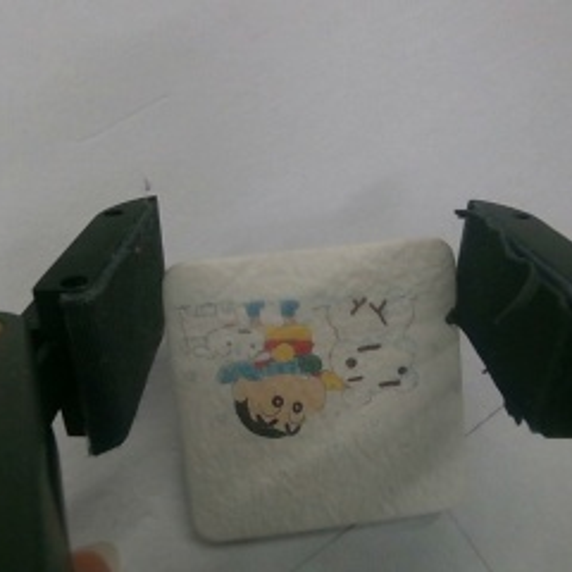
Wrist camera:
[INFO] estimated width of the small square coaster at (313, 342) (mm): 53
